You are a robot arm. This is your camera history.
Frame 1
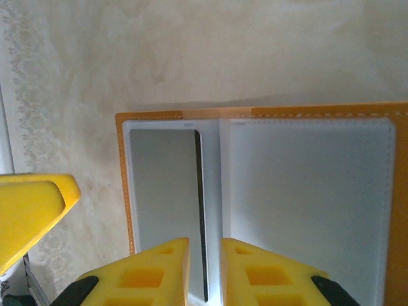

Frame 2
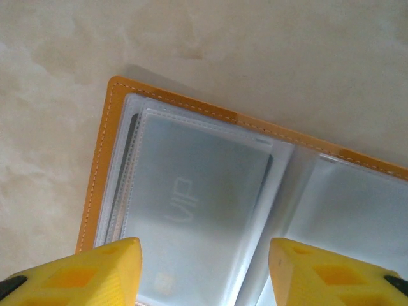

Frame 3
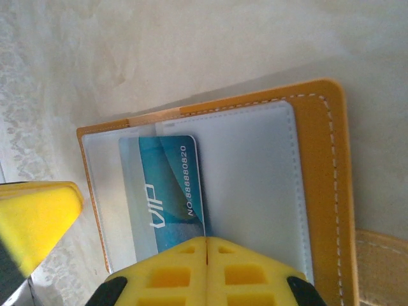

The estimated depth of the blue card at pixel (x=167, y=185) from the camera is 103 mm.
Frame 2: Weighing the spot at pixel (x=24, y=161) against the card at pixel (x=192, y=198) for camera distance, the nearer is the card at pixel (x=192, y=198).
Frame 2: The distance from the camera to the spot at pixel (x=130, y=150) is 110 mm.
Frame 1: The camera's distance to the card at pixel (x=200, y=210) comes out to 120 mm.
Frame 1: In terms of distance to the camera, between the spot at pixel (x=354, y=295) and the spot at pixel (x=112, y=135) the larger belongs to the spot at pixel (x=112, y=135).
